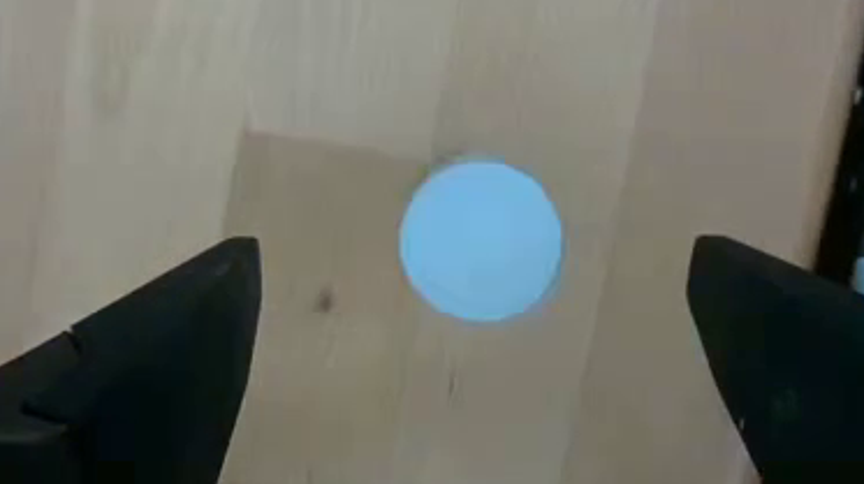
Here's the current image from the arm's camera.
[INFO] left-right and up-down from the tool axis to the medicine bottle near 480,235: 0.003 m to the right and 0.000 m up.
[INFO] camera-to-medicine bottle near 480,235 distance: 0.121 m.
